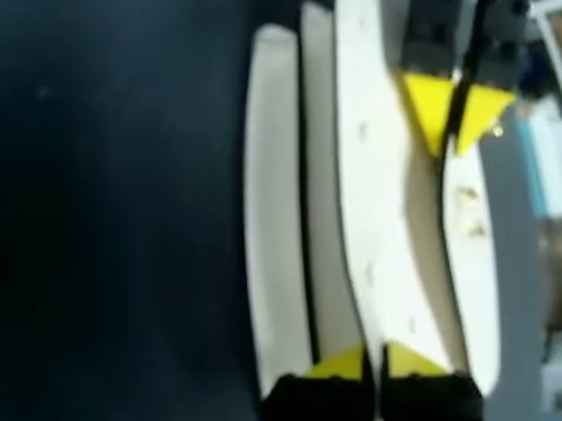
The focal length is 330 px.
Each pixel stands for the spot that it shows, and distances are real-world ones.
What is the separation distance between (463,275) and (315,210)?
81mm

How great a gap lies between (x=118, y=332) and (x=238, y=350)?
0.161 feet

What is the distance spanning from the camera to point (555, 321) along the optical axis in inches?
101.06

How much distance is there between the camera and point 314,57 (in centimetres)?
14.8

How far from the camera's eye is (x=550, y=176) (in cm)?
117.3

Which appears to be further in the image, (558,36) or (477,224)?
(558,36)

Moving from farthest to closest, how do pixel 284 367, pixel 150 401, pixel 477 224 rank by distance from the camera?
pixel 477 224
pixel 284 367
pixel 150 401

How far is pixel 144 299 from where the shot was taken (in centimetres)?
10.8

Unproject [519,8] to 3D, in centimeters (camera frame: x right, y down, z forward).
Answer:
(9.5, -9.2, 9.5)

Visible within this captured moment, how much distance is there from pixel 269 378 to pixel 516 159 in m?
0.409

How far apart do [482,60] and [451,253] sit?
9.2cm

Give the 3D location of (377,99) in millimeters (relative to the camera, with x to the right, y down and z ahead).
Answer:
(39, -47, 129)

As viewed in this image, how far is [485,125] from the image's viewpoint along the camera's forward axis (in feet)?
0.418

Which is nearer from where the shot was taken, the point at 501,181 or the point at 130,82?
the point at 130,82

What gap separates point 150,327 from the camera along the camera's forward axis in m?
0.107

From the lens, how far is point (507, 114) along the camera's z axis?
0.352 meters

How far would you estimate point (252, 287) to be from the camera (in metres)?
0.131

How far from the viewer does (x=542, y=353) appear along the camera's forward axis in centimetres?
34.7

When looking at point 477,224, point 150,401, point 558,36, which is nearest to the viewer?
point 150,401

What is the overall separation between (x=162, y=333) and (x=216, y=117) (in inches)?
3.42

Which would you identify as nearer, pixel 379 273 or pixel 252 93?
pixel 379 273

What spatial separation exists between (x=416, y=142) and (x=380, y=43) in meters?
0.052

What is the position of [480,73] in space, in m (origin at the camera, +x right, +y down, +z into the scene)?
(0.083, -0.062, 0.115)
